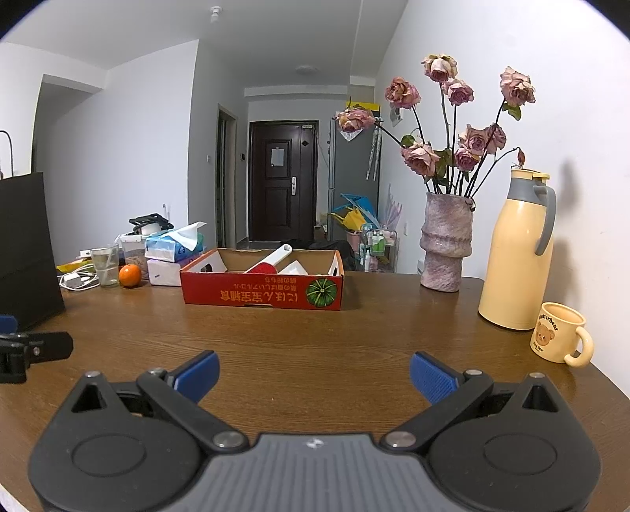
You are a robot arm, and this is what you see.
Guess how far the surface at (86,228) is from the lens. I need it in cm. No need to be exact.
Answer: 275 cm.
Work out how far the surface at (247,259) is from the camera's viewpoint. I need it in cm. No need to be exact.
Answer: 77 cm.
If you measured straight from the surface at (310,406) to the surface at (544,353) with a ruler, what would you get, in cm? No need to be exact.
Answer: 40 cm.
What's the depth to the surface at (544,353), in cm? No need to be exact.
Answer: 37 cm.
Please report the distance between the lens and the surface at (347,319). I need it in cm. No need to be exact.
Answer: 53 cm.
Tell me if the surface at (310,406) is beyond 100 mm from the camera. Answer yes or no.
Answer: Yes.
